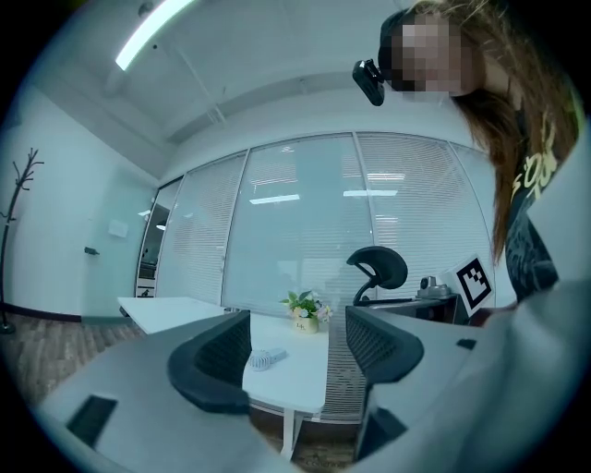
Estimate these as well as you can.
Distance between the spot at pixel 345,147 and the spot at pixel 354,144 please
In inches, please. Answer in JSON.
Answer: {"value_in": 3.3}
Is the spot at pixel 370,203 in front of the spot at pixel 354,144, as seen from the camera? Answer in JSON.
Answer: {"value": true}
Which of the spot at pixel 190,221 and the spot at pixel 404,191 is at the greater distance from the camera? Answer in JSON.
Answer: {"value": "spot at pixel 190,221"}
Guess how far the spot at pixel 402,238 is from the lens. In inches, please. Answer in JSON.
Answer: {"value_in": 29.9}
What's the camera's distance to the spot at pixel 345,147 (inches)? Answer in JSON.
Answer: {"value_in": 41.3}
